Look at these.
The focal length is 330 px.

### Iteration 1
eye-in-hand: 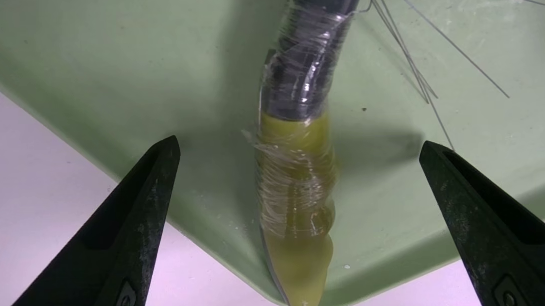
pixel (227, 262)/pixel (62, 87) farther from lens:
pixel (227, 262)
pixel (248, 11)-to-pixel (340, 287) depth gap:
67 mm

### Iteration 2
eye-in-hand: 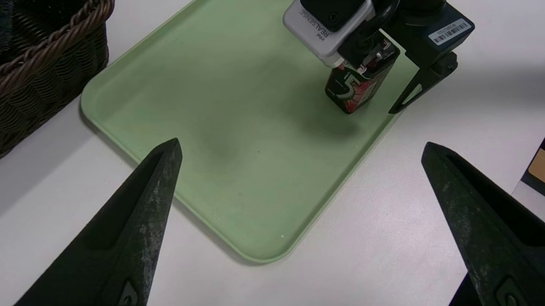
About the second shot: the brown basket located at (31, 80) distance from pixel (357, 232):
309 mm

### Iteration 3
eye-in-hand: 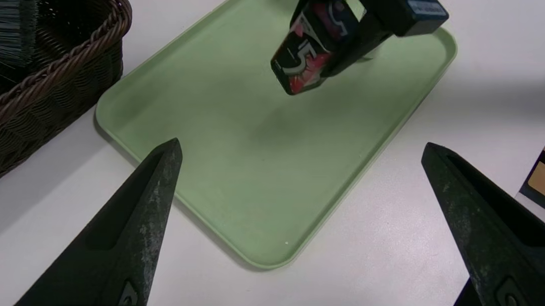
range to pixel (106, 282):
67 mm
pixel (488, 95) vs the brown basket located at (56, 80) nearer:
the brown basket located at (56, 80)
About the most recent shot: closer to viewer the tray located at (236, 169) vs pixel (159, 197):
pixel (159, 197)
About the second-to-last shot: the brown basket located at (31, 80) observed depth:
259 mm

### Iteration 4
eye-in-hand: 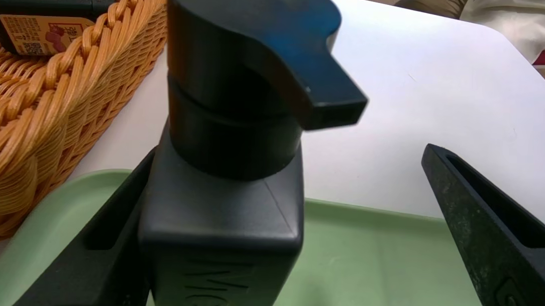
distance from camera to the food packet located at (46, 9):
216 mm
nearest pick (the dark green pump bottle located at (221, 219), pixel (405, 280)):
the dark green pump bottle located at (221, 219)

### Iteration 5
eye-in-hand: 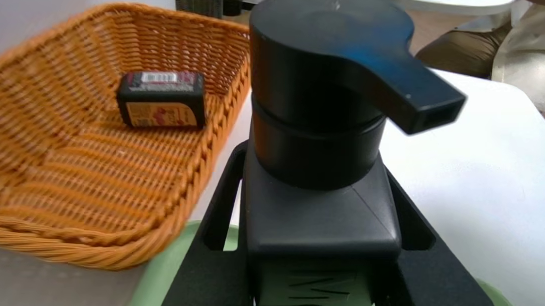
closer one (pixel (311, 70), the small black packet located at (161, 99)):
pixel (311, 70)
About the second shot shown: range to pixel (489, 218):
83 mm

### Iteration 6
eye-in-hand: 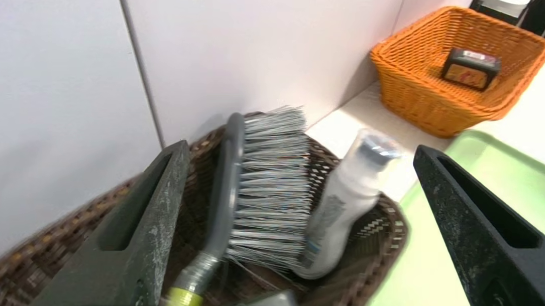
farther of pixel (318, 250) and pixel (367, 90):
pixel (367, 90)
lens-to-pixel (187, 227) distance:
341 mm
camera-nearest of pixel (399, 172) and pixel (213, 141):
pixel (213, 141)
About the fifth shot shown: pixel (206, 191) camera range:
296 mm
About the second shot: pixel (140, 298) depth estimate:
83 mm
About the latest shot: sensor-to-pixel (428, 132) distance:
491 mm
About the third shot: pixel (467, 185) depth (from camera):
96 mm
